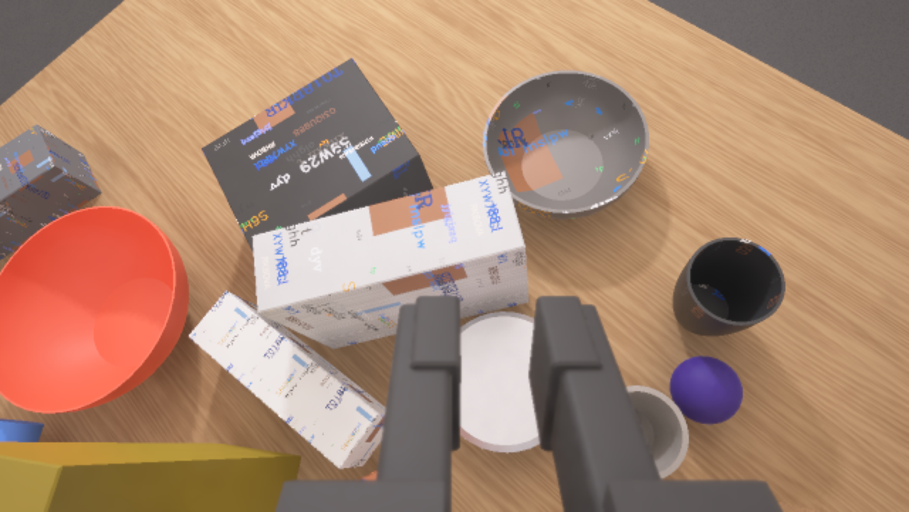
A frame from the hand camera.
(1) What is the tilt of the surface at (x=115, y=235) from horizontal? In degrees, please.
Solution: about 58 degrees
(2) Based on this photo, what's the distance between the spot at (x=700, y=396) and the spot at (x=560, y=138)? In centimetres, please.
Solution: about 20.9 centimetres
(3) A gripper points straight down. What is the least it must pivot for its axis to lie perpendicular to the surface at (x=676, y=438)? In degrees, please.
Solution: about 84 degrees
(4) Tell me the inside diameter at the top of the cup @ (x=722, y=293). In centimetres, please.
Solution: about 4.7 centimetres
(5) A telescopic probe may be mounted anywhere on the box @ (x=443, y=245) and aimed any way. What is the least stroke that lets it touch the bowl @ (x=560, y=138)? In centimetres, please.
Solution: about 1.7 centimetres
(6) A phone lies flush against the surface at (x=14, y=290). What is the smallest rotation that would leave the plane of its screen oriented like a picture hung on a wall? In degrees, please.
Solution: about 16 degrees
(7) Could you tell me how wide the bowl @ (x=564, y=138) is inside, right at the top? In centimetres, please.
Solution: about 10.8 centimetres
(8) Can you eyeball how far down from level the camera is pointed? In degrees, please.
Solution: about 69 degrees
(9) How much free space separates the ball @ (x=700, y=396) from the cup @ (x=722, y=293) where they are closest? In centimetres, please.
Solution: about 1.2 centimetres
